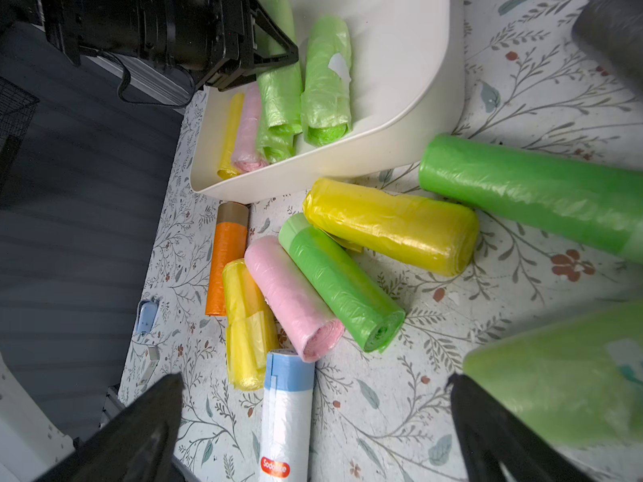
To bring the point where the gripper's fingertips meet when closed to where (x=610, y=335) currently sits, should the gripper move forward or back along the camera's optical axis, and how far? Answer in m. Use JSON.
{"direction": "forward", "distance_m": 0.029}

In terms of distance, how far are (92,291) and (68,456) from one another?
2.370ft

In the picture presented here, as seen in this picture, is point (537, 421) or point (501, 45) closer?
point (537, 421)

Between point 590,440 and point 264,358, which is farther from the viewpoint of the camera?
point 264,358

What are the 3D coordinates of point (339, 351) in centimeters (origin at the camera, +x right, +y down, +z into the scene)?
(1.7, 9.9, 26.1)

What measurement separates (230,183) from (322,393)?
236 millimetres

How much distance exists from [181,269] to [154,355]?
0.496 feet

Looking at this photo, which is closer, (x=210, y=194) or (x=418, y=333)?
(x=418, y=333)

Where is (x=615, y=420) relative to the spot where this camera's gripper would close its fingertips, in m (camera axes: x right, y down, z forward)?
(0.122, 0.020, 0.019)

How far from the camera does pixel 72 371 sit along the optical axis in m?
0.580

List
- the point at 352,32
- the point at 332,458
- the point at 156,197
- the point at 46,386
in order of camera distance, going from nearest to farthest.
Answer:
1. the point at 332,458
2. the point at 352,32
3. the point at 46,386
4. the point at 156,197

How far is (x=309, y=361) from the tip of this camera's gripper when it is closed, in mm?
164

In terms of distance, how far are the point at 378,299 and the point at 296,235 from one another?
0.346 feet

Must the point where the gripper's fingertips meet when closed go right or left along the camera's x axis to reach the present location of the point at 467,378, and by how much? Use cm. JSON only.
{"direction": "right", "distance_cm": 4.8}

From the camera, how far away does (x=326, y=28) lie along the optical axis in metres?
0.307

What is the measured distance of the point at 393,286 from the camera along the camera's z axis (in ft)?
0.792

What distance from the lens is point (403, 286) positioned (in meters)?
0.236

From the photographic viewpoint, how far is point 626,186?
137 millimetres

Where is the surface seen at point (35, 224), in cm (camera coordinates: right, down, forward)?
(-58.8, -3.1, 54.7)

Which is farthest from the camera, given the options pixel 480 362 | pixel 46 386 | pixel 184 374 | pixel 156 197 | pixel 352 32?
pixel 156 197

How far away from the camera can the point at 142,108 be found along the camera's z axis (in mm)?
710

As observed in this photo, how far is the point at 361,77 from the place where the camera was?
12.64 inches

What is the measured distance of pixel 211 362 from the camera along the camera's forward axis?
0.388 metres

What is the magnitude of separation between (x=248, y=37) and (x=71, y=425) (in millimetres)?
789

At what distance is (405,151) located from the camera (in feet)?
0.753

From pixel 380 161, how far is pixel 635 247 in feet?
0.549

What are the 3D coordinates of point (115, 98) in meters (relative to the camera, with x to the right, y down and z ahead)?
(-0.517, -0.334, 0.665)
